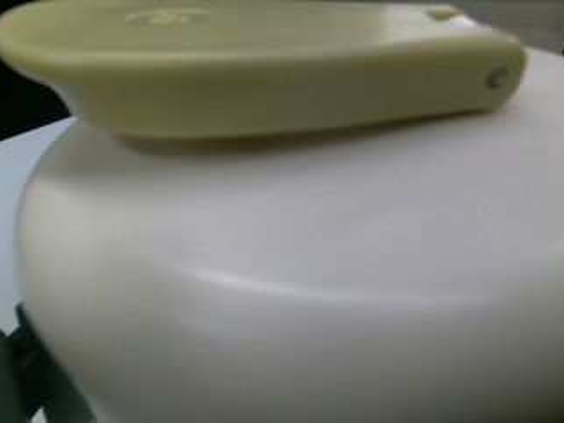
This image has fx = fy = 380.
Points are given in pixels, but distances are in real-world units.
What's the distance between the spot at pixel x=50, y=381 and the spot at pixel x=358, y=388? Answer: In the real scene, the spot at pixel x=50, y=381 and the spot at pixel x=358, y=388 are separated by 46 mm, point to point.
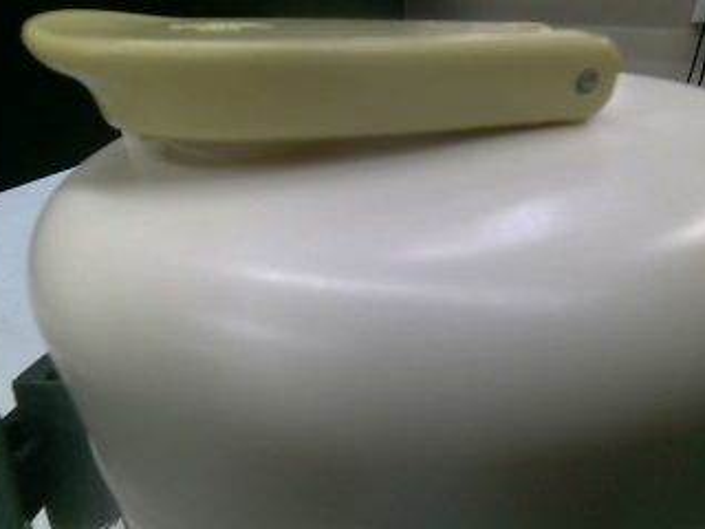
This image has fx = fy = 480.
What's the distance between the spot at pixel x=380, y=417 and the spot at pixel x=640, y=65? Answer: In the real scene, the spot at pixel x=380, y=417 and the spot at pixel x=640, y=65 are separated by 1339 mm, point to point.
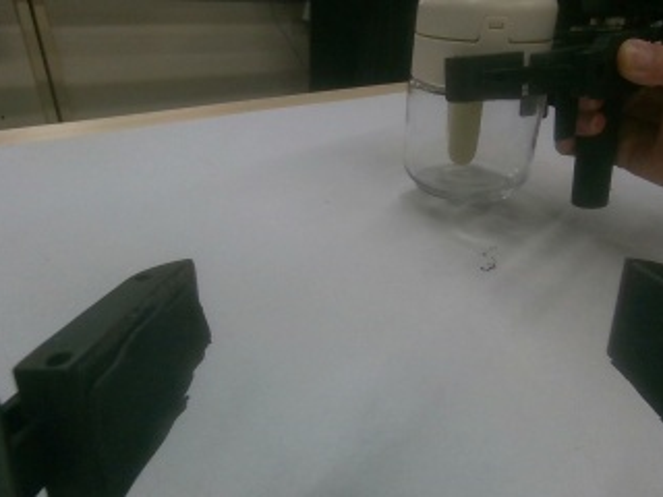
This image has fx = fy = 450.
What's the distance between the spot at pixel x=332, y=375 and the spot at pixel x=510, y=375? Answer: In the real scene, the spot at pixel x=332, y=375 and the spot at pixel x=510, y=375 are separated by 78 mm, point to point.
